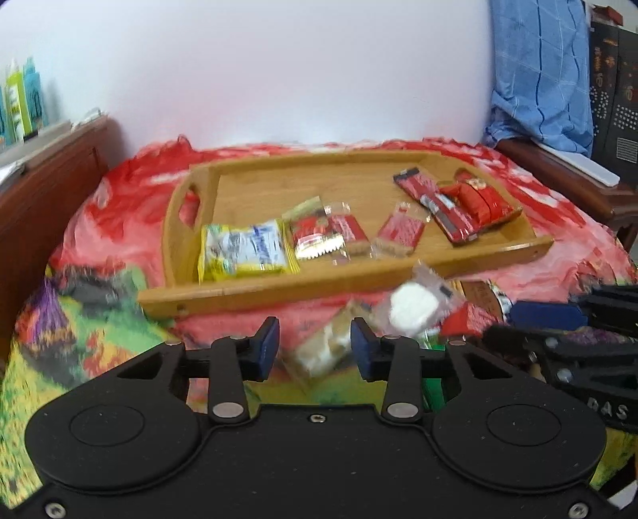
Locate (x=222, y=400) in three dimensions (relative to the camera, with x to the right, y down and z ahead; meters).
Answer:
(-0.023, 0.036, 0.063)

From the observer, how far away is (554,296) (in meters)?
0.214

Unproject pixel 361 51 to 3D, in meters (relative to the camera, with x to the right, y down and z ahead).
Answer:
(0.096, -0.441, 0.543)

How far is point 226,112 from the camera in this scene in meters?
0.570

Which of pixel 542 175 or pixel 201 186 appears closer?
pixel 201 186

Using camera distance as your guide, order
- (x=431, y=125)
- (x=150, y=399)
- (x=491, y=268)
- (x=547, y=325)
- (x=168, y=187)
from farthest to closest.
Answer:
(x=431, y=125), (x=168, y=187), (x=491, y=268), (x=547, y=325), (x=150, y=399)

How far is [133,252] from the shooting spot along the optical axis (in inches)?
9.98

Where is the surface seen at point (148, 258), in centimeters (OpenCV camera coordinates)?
(-15.9, 0.6, 24.7)

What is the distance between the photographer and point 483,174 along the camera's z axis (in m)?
0.327

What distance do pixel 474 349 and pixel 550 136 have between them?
0.841m

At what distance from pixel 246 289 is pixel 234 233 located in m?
0.072

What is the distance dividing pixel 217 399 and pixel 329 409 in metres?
0.027

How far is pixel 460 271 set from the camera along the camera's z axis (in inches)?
8.82

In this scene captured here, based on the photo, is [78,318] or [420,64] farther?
[420,64]

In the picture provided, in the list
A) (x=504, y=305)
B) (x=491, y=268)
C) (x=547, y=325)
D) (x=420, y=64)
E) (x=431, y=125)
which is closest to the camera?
(x=547, y=325)

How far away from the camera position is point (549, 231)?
29.8 cm

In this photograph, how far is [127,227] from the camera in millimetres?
282

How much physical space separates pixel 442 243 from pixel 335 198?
125mm

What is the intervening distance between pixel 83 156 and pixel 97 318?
14.58 inches

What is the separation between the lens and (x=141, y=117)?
20.53 inches

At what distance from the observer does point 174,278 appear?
7.56 inches

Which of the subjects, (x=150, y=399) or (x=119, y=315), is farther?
(x=119, y=315)

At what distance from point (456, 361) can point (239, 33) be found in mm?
653
